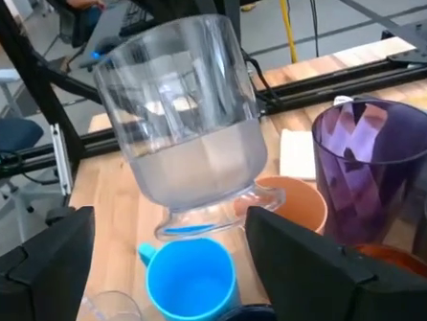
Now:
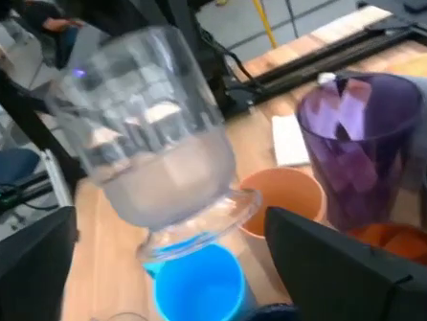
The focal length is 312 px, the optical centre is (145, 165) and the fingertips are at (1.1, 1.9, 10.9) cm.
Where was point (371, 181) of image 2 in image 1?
[373, 205]
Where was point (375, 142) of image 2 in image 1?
[383, 168]
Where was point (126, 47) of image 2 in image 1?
[179, 30]
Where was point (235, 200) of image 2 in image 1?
[257, 195]
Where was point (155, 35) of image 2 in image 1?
[209, 22]
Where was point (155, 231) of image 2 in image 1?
[178, 212]
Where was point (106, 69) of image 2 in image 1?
[155, 48]
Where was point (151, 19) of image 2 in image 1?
[203, 8]
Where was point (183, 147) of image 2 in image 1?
[223, 132]
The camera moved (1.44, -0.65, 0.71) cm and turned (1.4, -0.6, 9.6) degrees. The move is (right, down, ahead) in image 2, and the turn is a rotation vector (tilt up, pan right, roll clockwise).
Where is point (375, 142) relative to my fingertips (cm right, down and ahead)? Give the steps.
Same point in image 1: (383, 168)
Lens distortion: small, but there's too little parallax to triangulate reliably
Estimated depth ≈ 23.3 cm
Right of the camera ≈ 17.4 cm
Down from the camera ≈ -1.7 cm
Offset = (right, down, depth) − fingertips = (17.4, -1.7, 23.3) − (1.1, 1.9, 10.9) = (16.3, -3.6, 12.4) cm
Would the fingertips close on that exact spot? no
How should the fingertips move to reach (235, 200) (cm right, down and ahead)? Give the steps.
Same point in image 1: (257, 195)
Lens distortion: small
With the camera's turn undone = (257, 195) rotated by (-1.4, 0.6, -9.6) degrees = (265, 183)
Parallax in x = 265 − 235 = 30 px
Pixels from centre = 265 − 145 = 120 px
Depth = (focal length × move right − pixels from centre × move ahead) ÷ parallax = (312 × 1.44 − 120 × 0.71) ÷ 30 = (449.28 − 85.2) ÷ 30 = 364.08 ÷ 30 = 12.1 cm
Right of the camera = (x − centre x) × depth ÷ focal length = (235 − 145) × 12.1 ÷ 312 = 3.5 cm
Down from the camera = (y − centre y) × depth ÷ focal length = (200 − 165) × 12.1 ÷ 312 = 1.4 cm
Offset = (right, down, depth) − fingertips = (3.5, 1.4, 12.1) − (1.1, 1.9, 10.9) = (2.4, -0.5, 1.2) cm
Would the fingertips close on that exact spot? maybe
